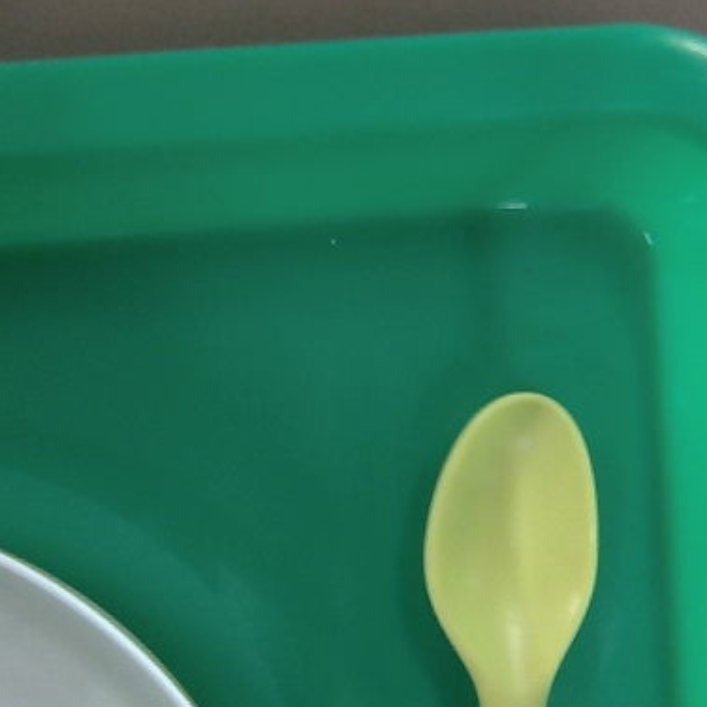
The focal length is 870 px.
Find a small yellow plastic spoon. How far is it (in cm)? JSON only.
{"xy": [510, 540], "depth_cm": 15.3}
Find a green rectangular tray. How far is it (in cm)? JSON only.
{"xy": [194, 128], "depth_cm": 13.6}
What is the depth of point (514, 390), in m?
0.171
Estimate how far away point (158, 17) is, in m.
0.166
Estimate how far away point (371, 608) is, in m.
0.172
